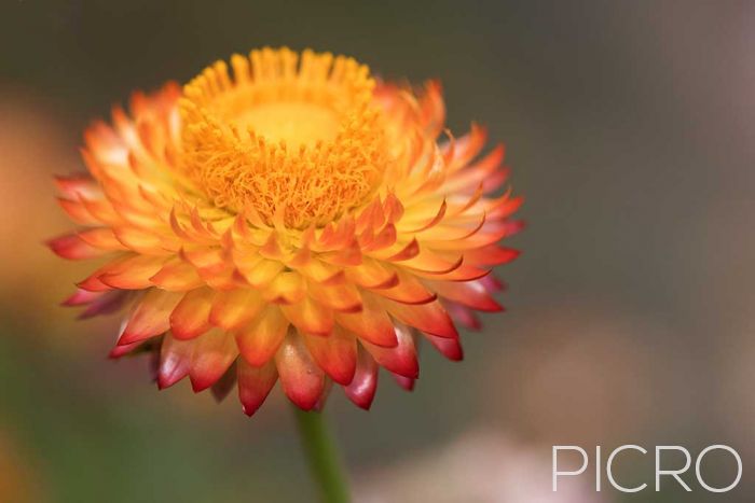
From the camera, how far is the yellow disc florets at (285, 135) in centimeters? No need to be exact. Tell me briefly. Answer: 16 cm.
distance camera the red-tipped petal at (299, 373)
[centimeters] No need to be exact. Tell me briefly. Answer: It's roughly 14 cm from the lens.
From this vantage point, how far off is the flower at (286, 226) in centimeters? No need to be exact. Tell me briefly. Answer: About 15 cm from the camera.
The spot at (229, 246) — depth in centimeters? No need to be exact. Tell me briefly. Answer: Somewhere near 14 cm.
